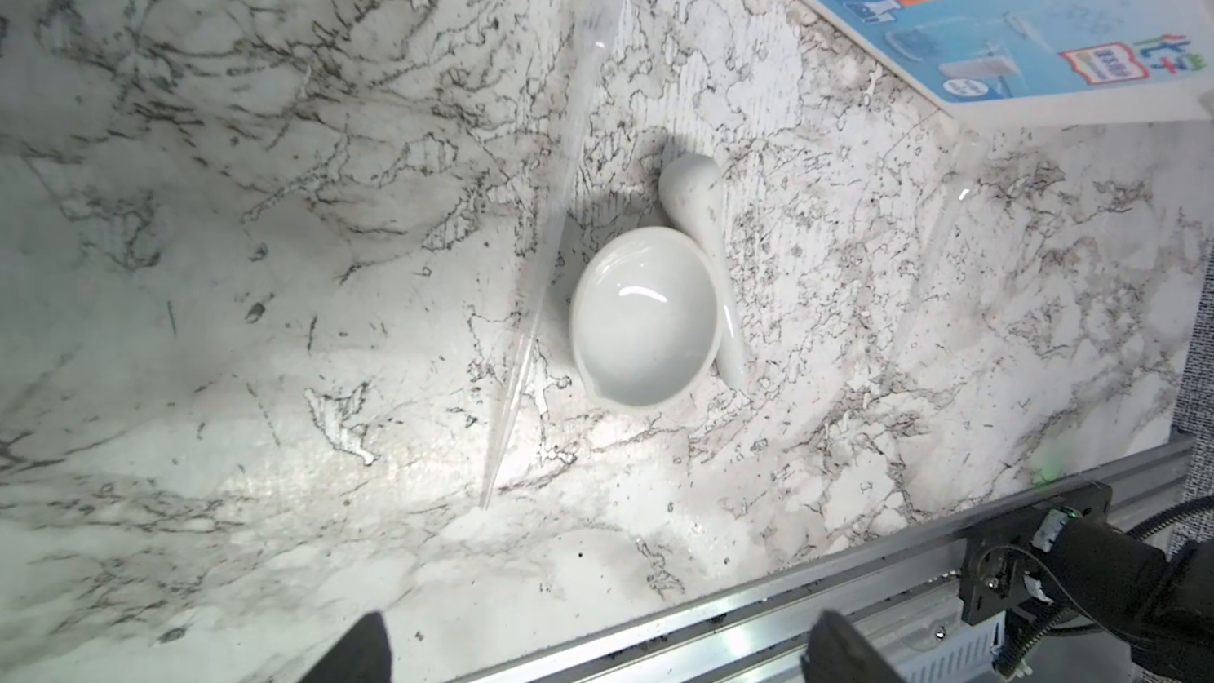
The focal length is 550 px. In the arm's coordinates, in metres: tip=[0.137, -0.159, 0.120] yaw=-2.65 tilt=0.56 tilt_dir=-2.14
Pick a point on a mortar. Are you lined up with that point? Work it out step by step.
Mortar: at (640, 318)
Going straight down, the gripper lands at: (432, 425)
Offset right in the picture ≈ 0.078 m
Offset up in the picture ≈ 0.031 m
Picture right, in the arm's axes = (cos(yaw), sin(yaw)) = (cos(-2.65), sin(-2.65)) = (-0.882, -0.472)
Picture up, in the arm's axes = (-sin(yaw), cos(yaw)) = (0.472, -0.882)
Move = offset right · picture right + offset up · picture up = 0.078 · (-0.882, -0.472) + 0.031 · (0.472, -0.882) = (-0.054, -0.064) m
New position = tip + move = (0.137, -0.159) + (-0.054, -0.064) = (0.083, -0.223) m
Distance to move = √((-0.054)² + (-0.064)²) = 0.084 m
Lined up (within 0.02 m)? 0.084 ≥ 0.02, so no
